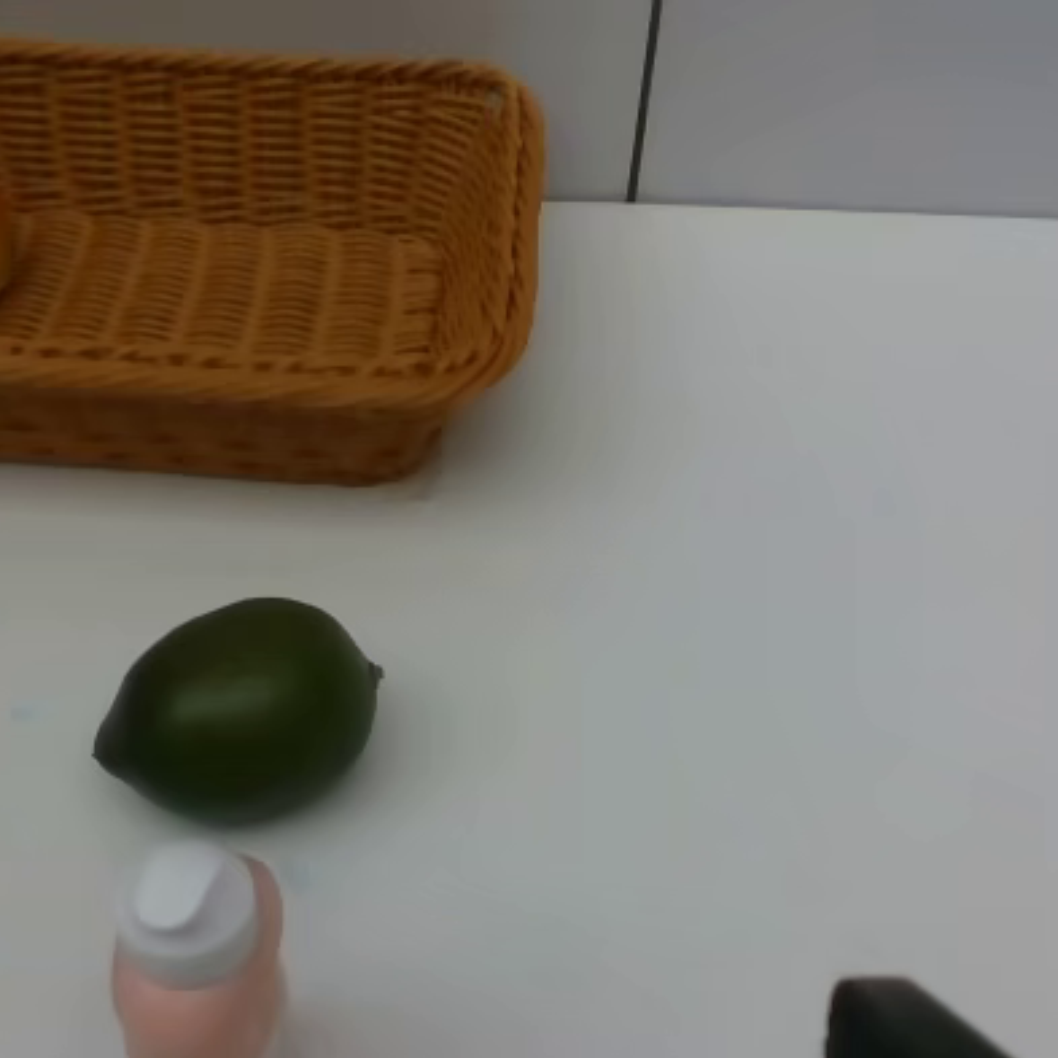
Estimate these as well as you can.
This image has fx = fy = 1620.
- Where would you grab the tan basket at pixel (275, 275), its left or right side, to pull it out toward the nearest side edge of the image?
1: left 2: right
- 1
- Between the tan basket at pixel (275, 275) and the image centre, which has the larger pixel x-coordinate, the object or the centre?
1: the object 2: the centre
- 2
